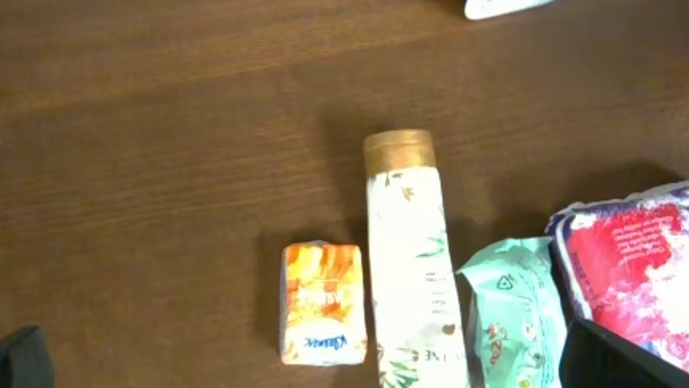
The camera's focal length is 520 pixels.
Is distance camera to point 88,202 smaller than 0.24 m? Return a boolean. false
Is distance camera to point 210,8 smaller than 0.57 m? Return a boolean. true
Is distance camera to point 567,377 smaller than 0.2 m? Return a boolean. true
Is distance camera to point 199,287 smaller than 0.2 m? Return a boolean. false
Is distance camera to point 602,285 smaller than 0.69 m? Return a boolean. true
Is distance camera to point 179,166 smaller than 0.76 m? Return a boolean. true
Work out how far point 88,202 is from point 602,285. 0.356 m
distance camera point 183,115 0.388 m
